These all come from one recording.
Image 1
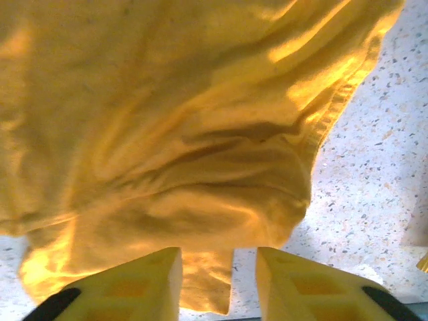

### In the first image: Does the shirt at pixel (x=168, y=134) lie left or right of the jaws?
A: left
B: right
A

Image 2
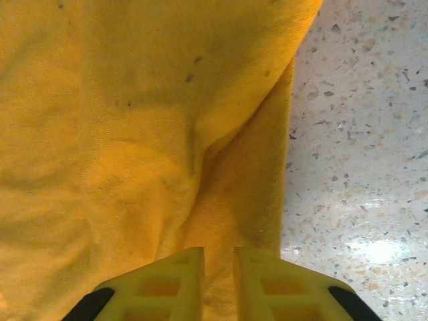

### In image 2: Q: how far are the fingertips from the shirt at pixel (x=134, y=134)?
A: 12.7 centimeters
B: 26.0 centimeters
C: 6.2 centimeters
C

